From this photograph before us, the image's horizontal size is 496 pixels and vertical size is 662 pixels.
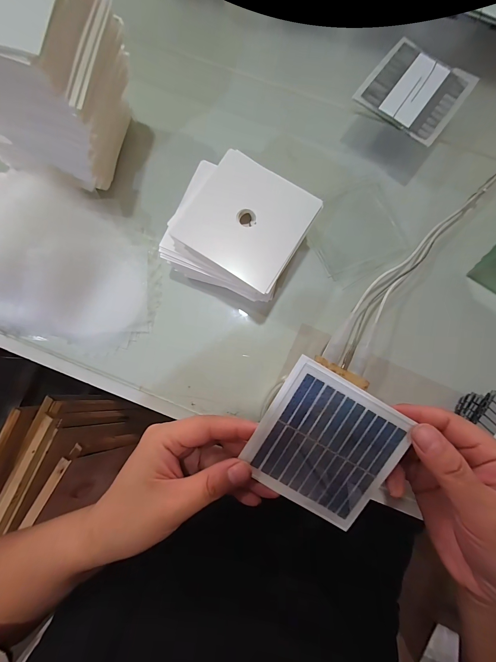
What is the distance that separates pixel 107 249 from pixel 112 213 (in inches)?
1.58

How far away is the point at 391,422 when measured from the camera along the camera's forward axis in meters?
0.192

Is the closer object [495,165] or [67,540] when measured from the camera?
[67,540]

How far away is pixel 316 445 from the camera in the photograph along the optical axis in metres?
0.199

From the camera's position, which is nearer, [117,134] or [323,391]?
[323,391]

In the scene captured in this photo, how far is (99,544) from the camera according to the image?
7.42 inches

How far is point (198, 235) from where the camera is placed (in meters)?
0.239

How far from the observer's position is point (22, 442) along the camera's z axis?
565mm

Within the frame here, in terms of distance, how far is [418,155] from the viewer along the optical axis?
0.327 m

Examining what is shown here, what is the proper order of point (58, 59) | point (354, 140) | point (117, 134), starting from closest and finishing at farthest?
point (58, 59) < point (117, 134) < point (354, 140)

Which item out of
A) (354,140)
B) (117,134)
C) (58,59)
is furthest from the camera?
(354,140)

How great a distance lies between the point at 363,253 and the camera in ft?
1.016

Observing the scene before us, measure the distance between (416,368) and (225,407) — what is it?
20.8 cm

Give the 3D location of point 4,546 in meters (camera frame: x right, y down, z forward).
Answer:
(-0.198, 0.175, 0.229)

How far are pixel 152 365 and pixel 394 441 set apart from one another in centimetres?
22.9

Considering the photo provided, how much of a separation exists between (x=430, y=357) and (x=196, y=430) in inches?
10.23

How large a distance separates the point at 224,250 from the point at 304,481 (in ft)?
0.626

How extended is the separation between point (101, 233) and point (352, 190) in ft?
0.905

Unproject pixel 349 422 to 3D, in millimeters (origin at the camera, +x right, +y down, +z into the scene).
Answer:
(70, 63, 195)

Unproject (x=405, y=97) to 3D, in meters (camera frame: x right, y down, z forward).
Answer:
(0.157, -0.233, 0.280)

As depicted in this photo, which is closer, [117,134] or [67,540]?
[67,540]

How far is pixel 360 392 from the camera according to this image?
7.60 inches

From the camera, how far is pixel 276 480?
0.203m
